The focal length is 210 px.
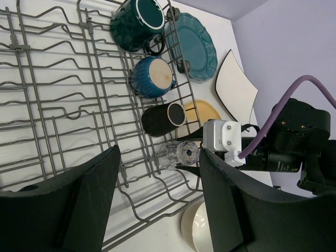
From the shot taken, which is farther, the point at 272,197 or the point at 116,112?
the point at 116,112

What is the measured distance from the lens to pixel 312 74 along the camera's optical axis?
694 mm

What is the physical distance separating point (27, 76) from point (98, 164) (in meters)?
0.302

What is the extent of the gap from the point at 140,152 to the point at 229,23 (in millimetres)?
659

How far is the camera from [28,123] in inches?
12.35

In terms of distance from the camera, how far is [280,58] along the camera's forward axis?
0.755 meters

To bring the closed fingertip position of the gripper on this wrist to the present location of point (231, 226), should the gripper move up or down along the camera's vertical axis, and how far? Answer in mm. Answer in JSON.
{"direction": "down", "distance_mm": 20}

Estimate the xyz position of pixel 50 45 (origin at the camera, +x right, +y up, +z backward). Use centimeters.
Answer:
(-20.3, 14.3, -35.3)

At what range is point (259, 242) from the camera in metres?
0.060

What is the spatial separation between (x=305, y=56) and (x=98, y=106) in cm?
71.0

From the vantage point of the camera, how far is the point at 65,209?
0.241 ft

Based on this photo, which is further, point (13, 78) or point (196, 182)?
point (196, 182)

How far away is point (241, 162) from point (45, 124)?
302 millimetres

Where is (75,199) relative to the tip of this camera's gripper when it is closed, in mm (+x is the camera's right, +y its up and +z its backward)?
(-30, -11, 68)

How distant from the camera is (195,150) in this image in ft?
1.403

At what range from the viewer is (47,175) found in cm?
31.9

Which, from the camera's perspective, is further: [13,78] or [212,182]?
[13,78]

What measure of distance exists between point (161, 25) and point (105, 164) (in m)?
0.367

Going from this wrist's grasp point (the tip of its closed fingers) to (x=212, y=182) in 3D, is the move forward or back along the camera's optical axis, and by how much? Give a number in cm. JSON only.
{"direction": "back", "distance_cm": 3.9}

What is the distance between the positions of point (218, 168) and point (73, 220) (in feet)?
0.224

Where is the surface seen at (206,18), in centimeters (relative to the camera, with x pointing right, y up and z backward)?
(13.3, 37.5, -70.0)

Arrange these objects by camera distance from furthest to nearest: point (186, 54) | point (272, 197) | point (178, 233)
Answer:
point (186, 54) → point (178, 233) → point (272, 197)

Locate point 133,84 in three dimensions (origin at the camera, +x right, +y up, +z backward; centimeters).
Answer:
(-7.1, 8.8, -42.7)

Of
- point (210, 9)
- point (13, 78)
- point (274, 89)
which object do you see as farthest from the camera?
point (274, 89)

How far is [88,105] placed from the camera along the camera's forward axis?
379mm

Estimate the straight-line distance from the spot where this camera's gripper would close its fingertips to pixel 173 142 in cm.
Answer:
29.7

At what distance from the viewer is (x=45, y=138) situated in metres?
0.324
